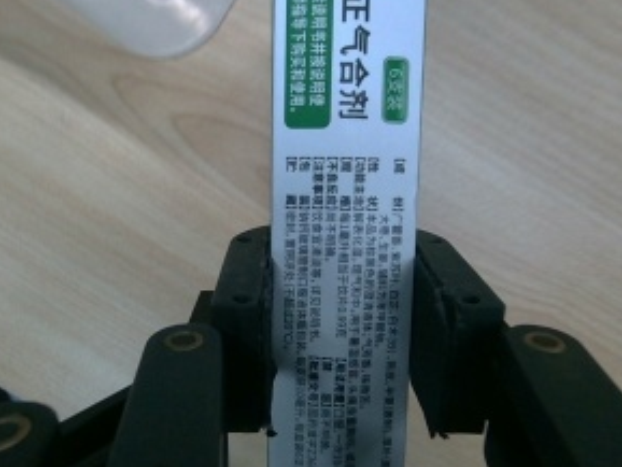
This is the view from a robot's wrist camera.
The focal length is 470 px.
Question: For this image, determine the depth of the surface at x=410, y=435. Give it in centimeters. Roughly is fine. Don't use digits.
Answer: twenty centimetres

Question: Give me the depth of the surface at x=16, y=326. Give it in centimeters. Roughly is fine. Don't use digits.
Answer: nineteen centimetres

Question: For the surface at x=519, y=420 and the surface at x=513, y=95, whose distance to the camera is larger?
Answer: the surface at x=513, y=95

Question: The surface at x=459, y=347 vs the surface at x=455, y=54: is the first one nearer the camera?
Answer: yes

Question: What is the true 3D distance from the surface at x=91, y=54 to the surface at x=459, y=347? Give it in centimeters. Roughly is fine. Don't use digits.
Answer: eighteen centimetres

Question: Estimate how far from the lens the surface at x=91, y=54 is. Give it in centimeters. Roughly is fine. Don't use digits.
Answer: eighteen centimetres

